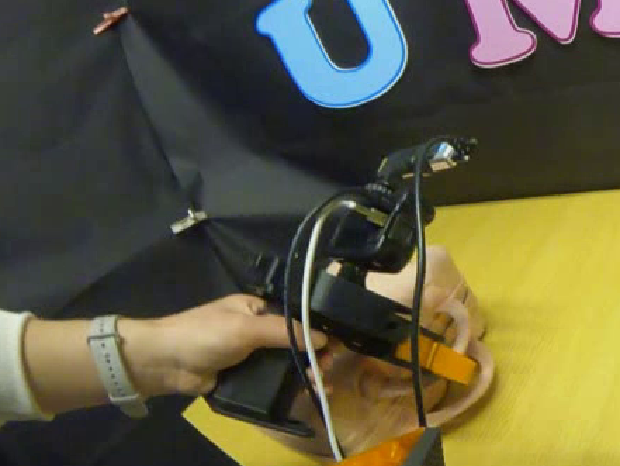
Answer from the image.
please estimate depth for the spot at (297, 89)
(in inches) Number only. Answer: 36.9
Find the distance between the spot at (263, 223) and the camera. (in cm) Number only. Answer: 118.7
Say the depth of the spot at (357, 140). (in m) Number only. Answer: 0.938
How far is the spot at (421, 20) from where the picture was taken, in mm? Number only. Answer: 667
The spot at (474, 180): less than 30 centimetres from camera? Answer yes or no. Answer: No.
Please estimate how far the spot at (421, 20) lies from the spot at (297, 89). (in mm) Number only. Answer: 340
